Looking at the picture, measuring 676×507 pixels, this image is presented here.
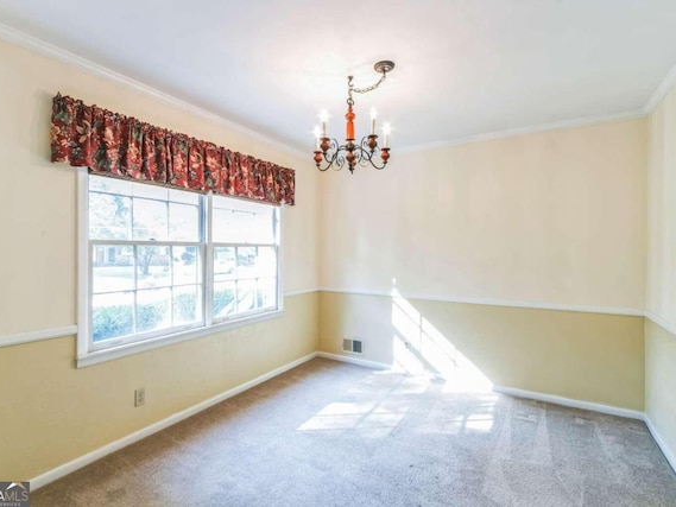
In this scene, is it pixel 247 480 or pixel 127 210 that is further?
pixel 127 210

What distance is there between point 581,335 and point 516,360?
622mm

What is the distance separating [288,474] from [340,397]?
124 centimetres

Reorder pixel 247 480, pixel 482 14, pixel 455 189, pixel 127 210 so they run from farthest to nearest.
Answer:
pixel 455 189, pixel 127 210, pixel 247 480, pixel 482 14

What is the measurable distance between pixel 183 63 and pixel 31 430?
2.45 meters

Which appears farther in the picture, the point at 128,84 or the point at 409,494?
the point at 128,84

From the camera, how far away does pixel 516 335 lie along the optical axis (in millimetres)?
3595

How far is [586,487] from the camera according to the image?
221 cm

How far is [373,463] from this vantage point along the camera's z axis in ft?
7.90

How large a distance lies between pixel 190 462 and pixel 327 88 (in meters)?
2.81

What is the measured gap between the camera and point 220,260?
3409 millimetres

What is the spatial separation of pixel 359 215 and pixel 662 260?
9.38ft

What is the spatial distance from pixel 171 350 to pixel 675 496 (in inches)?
138

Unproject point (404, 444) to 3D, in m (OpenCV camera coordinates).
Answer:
(0.49, 1.42, 2.65)

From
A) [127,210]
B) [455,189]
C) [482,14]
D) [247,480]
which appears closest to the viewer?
[482,14]

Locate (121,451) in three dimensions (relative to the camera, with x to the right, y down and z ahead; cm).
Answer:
(-152, 140, 249)

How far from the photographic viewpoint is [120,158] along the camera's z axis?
96.4 inches

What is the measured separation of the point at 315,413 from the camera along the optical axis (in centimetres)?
312

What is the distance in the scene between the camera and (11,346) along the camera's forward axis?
2025mm

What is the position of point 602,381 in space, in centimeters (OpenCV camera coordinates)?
(237, 115, 323)

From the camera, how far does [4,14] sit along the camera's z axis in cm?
186

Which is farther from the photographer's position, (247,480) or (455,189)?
(455,189)

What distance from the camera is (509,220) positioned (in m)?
3.63
